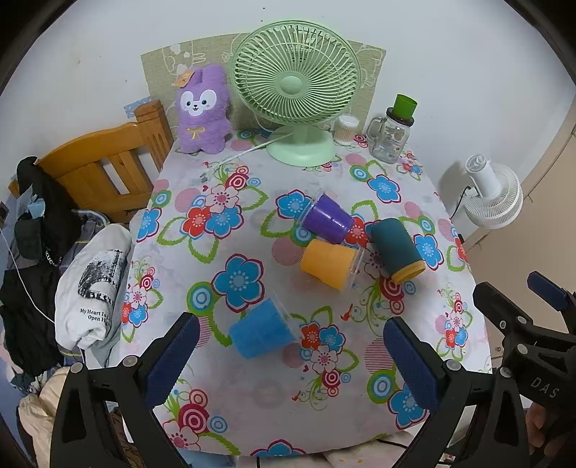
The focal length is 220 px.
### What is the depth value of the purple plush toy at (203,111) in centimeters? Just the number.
39.6

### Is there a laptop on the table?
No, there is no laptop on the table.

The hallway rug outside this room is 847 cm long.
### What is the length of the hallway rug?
The hallway rug is 847 cm long.

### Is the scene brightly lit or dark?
Brightly lit

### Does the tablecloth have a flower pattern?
Yes, it does

